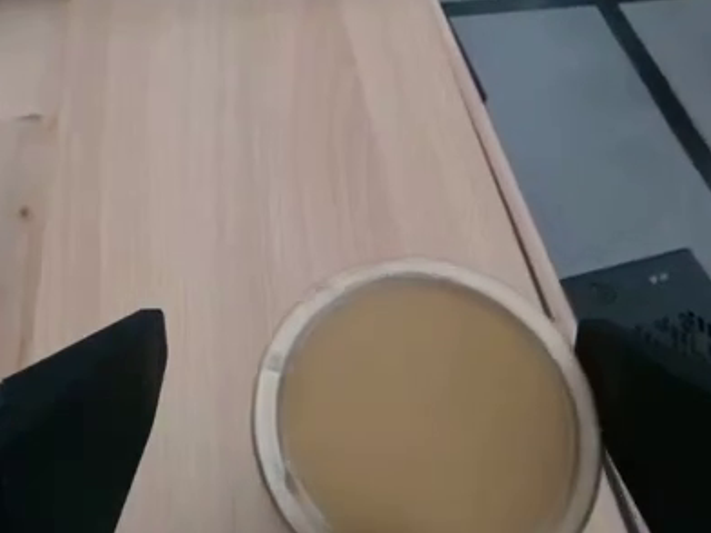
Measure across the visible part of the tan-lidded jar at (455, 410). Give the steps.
Actual span ~ 5.8 cm
Edge pixels: (253, 410), (594, 410)
Span in pixels = 594 - 253 = 341 px
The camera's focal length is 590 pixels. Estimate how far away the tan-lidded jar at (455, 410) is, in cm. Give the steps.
Distance = focal length * actual span / span in pixels = 590 * 5.8 / 341 = 10.0 cm
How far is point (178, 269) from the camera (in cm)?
23.9
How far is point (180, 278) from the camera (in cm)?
23.7
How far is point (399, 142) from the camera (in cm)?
27.7
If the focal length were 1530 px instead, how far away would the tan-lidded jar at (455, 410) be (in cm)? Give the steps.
Distance = focal length * actual span / span in pixels = 1530 * 5.8 / 341 = 26.0 cm
